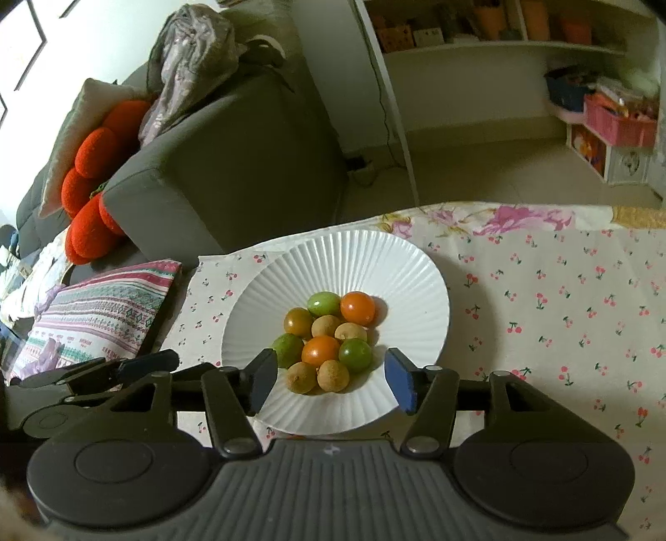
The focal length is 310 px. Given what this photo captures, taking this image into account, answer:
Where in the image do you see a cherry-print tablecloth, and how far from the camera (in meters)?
(562, 316), 0.228 meters

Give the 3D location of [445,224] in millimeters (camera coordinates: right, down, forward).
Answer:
(139, -72, 356)

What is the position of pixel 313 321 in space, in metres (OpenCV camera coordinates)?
(-0.017, 0.036, 0.293)

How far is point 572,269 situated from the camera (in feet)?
0.824

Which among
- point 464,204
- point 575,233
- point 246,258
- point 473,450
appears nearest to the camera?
point 473,450

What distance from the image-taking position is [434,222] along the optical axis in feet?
1.189

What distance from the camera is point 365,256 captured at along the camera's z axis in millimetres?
316

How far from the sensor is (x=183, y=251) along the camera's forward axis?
45.9 centimetres

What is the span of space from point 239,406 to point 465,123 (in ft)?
4.229

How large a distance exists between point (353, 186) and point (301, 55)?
20.71 inches

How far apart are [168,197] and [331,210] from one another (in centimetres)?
59.7

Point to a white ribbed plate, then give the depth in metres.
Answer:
(354, 250), 0.325 metres

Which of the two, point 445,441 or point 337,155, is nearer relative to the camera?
point 445,441

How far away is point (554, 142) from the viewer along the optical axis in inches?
36.83

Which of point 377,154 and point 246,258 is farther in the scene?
point 377,154

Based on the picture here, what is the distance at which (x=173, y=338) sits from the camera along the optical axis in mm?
387

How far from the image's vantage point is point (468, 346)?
251 millimetres

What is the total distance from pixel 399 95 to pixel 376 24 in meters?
0.339

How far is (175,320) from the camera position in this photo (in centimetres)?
41.0
